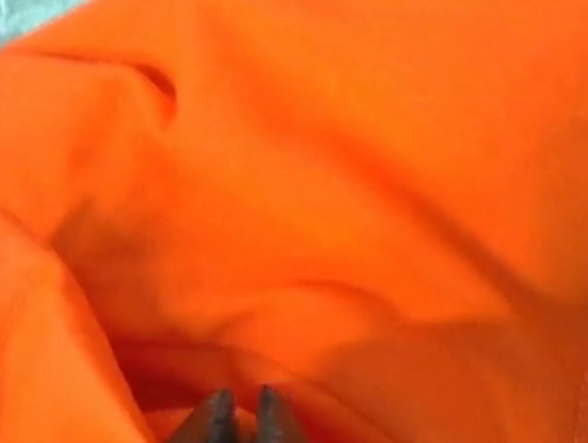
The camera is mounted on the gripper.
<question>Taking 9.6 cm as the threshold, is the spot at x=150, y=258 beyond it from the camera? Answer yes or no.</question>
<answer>yes</answer>
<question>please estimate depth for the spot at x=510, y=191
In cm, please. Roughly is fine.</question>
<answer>That's 16 cm.</answer>
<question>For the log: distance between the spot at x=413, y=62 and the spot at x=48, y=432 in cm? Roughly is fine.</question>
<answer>About 12 cm apart.</answer>
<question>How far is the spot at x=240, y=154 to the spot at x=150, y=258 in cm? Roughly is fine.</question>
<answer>They're about 4 cm apart.</answer>
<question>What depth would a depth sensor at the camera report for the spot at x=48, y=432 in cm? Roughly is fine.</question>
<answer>Roughly 18 cm.</answer>
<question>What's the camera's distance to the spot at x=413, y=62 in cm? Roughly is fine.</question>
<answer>About 15 cm.</answer>
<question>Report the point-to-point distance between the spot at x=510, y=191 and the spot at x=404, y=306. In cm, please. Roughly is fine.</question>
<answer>About 3 cm.</answer>
